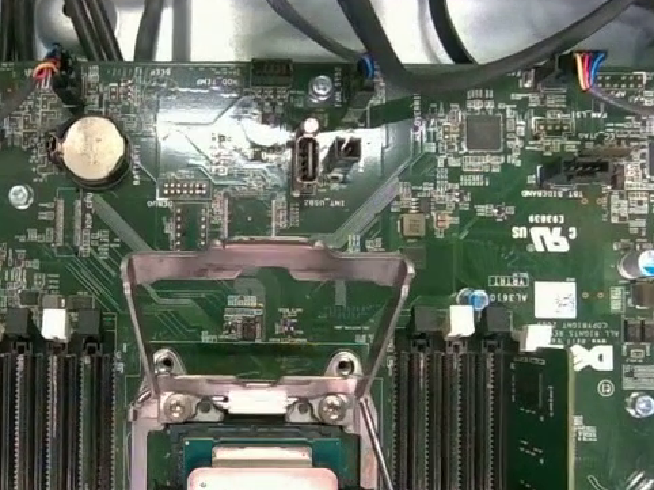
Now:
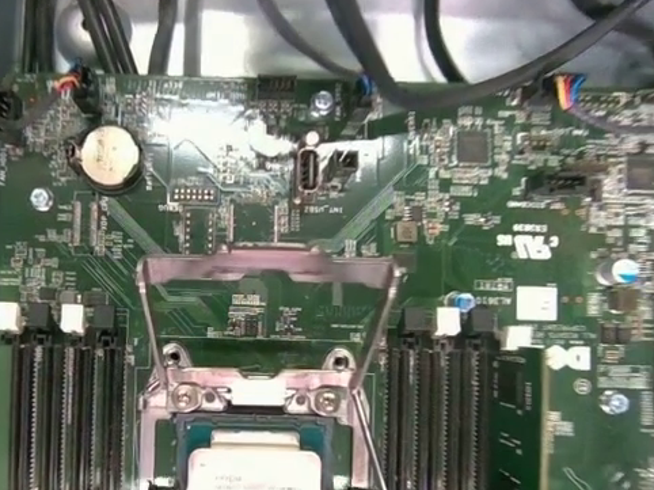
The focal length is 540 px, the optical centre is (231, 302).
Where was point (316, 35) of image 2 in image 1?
[315, 16]
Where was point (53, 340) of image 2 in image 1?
[34, 347]
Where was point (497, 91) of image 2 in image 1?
[509, 72]
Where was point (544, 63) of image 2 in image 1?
[560, 40]
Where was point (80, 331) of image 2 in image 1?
[63, 338]
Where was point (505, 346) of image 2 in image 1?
[524, 347]
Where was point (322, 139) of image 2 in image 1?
[321, 126]
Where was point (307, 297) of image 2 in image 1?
[308, 297]
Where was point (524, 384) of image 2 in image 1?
[546, 388]
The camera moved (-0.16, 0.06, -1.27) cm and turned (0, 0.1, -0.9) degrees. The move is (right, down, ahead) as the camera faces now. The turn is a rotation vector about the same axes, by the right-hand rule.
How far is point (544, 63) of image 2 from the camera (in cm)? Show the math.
Match in image 1: (560, 40)
Lens distortion: small
With the camera's turn undone = (560, 40) rotated by (0, -0.1, 0.9) degrees = (563, 45)
Parallax in x = 563 - 544 = 19 px
Pixels from centre = 563 - 231 = 332 px
Depth = (focal length * move right - pixels from centre * move ahead) / parallax = (540 * (-0.16) - 332 * (-1.27)) / 19 = (-86.4 - (-421.64)) / 19 = 335.24 / 19 = 17.6 cm
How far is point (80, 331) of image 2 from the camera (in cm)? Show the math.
Match in image 1: (63, 338)
Lens distortion: small
With the camera's turn undone = (63, 338) rotated by (0, -0.1, 0.9) degrees = (61, 335)
Parallax in x = 61 - 80 = -19 px
Pixels from centre = 61 - 231 = -170 px
Depth = (focal length * move right - pixels from centre * move ahead) / parallax = (540 * (-0.16) - (-170) * (-1.27)) / (-19) = (-86.4 - 215.9) / (-19) = -302.3 / (-19) = 15.9 cm
